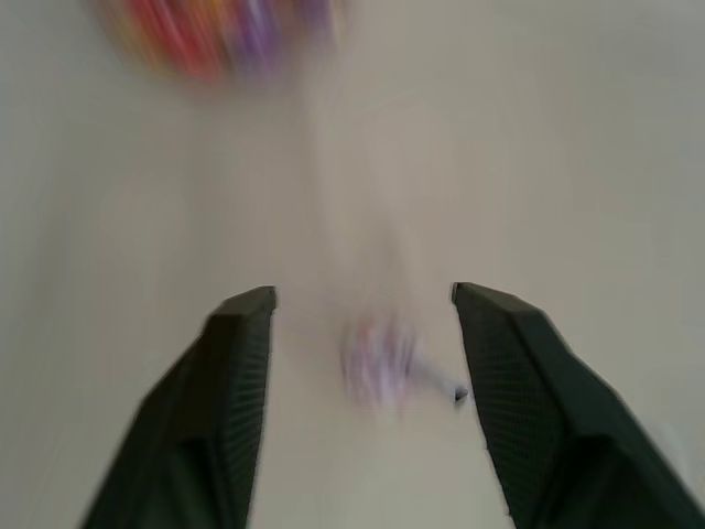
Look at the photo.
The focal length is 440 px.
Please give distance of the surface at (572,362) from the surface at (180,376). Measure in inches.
That's roughly 2.4 inches.

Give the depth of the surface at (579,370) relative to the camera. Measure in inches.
The depth is 2.6 inches.

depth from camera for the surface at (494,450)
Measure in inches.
It's about 3.2 inches away.

